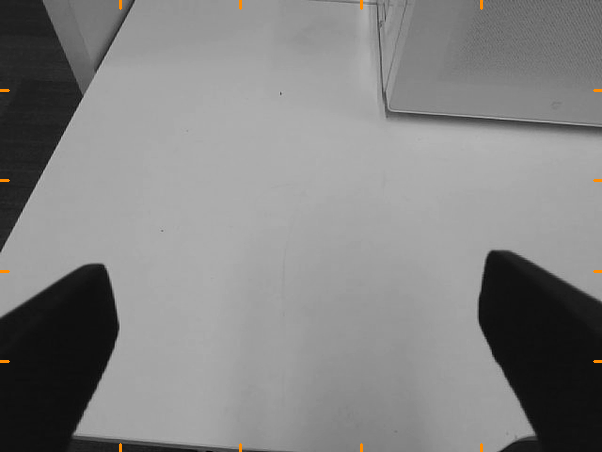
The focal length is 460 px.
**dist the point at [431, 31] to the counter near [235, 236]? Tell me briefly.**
Just about 260 mm.

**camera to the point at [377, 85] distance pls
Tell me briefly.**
Looks like 573 mm.

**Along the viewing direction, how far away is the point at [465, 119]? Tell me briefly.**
Close to 537 mm.

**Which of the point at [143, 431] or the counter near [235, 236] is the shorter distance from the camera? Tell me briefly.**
Closer: the point at [143, 431]

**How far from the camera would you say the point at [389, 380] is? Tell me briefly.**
354 mm from the camera.

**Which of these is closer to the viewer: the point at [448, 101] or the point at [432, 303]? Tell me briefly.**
Going with the point at [432, 303].

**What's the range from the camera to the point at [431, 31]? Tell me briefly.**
Roughly 427 mm.

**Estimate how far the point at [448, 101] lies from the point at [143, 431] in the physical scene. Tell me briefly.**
I get 418 mm.

